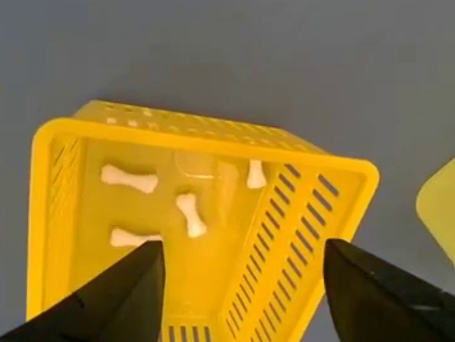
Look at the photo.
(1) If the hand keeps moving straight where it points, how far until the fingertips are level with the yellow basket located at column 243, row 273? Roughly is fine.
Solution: approximately 0.10 metres
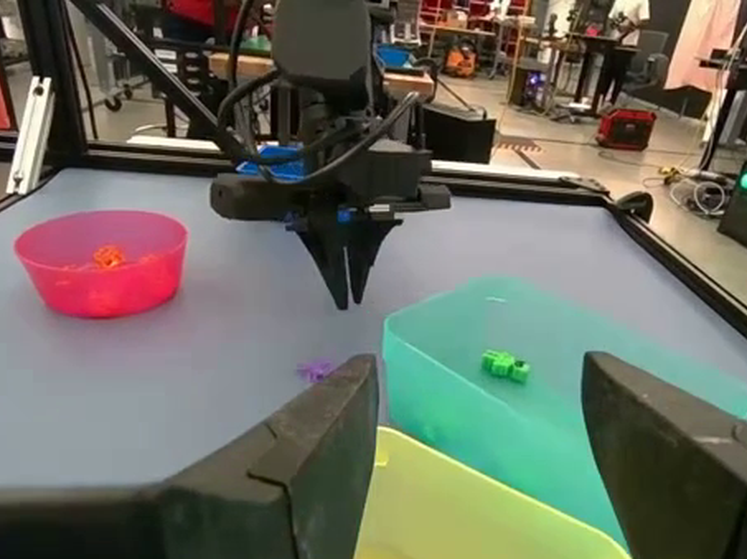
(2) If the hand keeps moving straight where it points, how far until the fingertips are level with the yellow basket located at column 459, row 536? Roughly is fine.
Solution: approximately 0.08 metres
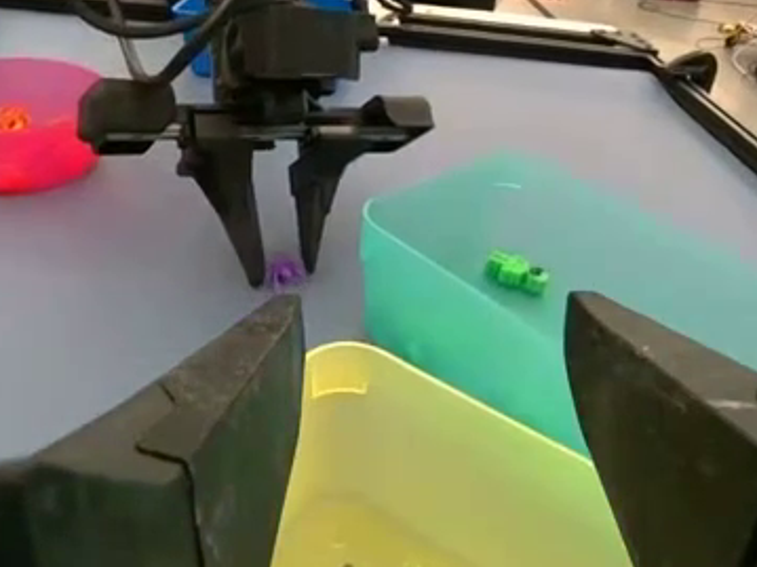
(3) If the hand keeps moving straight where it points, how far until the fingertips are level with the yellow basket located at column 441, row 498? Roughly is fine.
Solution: approximately 0.09 metres
